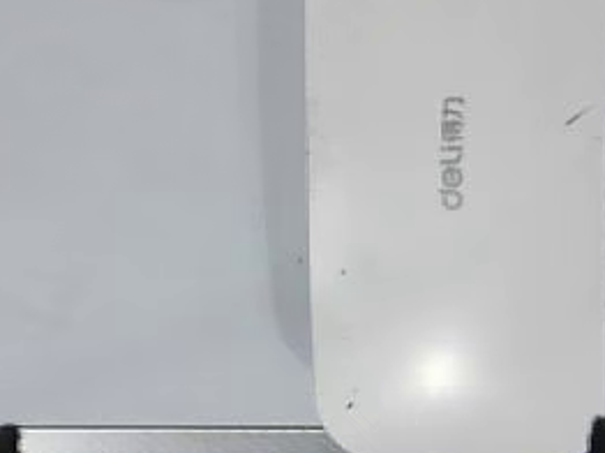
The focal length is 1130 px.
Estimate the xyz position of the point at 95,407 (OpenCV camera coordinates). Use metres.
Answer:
(-0.052, 0.045, 0.283)

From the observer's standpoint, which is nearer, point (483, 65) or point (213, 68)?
point (483, 65)

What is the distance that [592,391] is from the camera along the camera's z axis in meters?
0.23

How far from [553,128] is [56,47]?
12.6 centimetres

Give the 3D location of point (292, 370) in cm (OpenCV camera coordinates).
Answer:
(-0.2, 3.5, 27.1)

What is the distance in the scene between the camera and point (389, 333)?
232 millimetres

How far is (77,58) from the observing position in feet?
0.92

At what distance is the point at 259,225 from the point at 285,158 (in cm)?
1.7

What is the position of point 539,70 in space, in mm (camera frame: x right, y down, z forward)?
(47, -31, 224)

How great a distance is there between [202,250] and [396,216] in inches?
2.47

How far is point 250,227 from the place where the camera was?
0.892ft

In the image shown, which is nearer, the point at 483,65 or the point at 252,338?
the point at 483,65

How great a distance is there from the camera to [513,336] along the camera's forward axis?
227mm

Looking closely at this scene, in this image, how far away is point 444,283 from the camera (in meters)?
0.23

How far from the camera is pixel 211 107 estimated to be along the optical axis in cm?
27.2

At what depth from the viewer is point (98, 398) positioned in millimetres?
283

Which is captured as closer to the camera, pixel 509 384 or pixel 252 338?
pixel 509 384

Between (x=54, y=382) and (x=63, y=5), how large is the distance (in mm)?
93

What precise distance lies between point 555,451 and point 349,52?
0.09 meters

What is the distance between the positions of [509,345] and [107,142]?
0.11 metres

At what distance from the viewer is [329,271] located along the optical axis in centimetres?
23.4
